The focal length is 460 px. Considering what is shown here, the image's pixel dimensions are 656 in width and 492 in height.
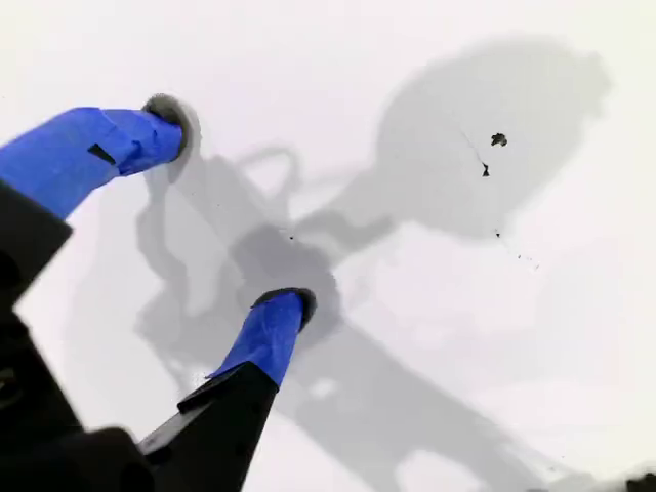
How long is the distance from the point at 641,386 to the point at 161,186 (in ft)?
0.524

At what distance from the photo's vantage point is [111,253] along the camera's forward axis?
15.1cm

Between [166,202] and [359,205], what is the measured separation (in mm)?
57

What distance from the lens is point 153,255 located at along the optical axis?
5.85 inches

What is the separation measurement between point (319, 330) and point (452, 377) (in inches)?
1.89

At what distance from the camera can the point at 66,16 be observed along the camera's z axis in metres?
0.116

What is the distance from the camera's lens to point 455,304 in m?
0.143

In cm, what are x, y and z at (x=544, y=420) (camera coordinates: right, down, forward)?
(7.3, 5.9, 15.9)

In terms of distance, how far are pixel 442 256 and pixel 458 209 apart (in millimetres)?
16

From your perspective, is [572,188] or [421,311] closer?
[572,188]

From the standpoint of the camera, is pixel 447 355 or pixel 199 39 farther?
pixel 447 355

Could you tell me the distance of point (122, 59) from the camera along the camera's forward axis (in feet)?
0.389

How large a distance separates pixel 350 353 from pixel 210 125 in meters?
0.086

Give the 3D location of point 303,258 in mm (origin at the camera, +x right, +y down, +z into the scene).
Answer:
(-9, 4, 142)

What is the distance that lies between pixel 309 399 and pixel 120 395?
0.248 feet

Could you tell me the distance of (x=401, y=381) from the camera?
162mm

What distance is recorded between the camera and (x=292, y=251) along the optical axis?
0.142 meters

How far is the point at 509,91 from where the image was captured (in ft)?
0.350

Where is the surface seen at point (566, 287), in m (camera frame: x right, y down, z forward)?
(0.067, 0.012, 0.133)

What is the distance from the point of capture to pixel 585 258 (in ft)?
0.418

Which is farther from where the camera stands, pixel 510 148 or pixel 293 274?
pixel 293 274
